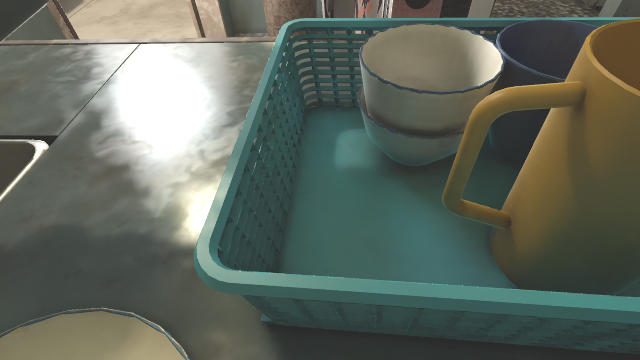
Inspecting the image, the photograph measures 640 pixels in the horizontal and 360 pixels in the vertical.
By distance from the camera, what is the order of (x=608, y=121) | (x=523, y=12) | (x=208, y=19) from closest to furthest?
(x=608, y=121)
(x=208, y=19)
(x=523, y=12)

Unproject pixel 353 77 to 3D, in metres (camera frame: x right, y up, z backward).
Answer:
(0.038, 0.116, -0.385)

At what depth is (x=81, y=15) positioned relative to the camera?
112.54 inches

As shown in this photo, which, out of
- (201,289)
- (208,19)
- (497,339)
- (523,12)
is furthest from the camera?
(523,12)

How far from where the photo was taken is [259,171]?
242 millimetres

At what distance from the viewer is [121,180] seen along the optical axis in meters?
0.346

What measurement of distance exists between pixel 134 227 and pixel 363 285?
0.789 feet

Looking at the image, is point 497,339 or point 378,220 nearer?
point 497,339

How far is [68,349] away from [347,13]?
1.784m

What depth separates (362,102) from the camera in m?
0.322

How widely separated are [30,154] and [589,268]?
0.553m

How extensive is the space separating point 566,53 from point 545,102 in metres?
0.212

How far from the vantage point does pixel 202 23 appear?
2.244 m

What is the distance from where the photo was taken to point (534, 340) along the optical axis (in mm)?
212

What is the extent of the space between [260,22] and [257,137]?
8.093ft

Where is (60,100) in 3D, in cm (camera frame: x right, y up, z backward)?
(-34.6, 10.6, -45.2)

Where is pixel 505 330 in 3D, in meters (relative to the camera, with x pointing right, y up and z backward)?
(0.108, -0.088, -0.198)

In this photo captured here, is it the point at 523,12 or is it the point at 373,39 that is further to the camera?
the point at 523,12

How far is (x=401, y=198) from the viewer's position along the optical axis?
1.019ft

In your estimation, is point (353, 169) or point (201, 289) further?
point (353, 169)

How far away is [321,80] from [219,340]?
11.14 inches

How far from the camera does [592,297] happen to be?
0.146 metres

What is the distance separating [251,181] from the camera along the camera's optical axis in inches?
9.14
